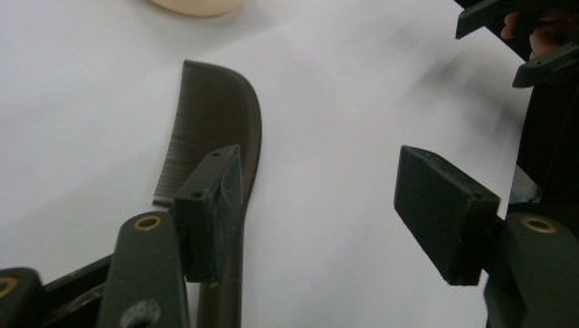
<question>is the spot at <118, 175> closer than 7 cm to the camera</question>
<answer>no</answer>
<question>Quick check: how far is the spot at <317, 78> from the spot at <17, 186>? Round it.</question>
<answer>Roughly 20 cm.</answer>
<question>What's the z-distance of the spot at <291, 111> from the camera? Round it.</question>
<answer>22 cm.</answer>
